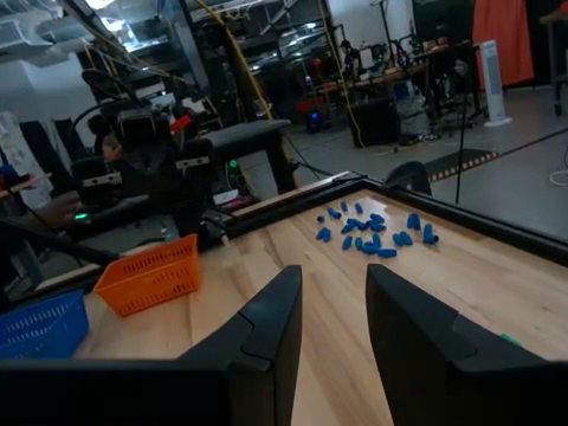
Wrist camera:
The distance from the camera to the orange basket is five hundred fifty-one millimetres.
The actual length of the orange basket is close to one hundred forty-three millimetres.
